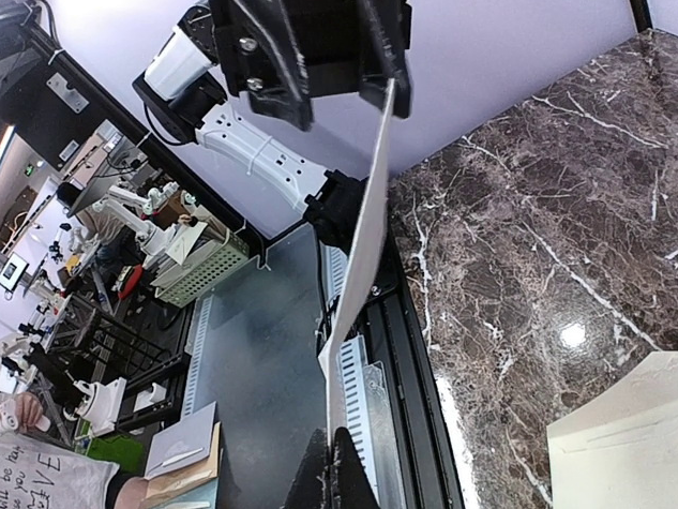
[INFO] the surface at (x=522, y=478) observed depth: 10.4 in
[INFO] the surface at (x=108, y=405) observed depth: 29.0 in
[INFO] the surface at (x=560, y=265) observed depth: 14.7 in
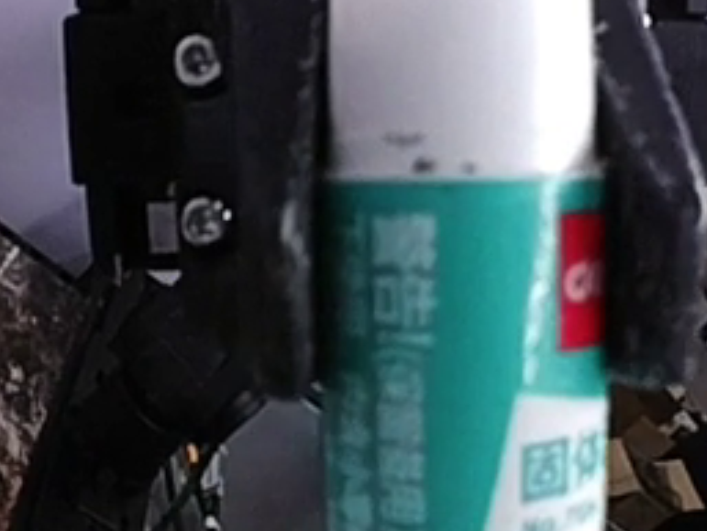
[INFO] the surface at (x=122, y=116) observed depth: 5.5 in
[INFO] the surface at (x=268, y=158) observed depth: 2.8 in
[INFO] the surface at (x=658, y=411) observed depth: 147.6 in
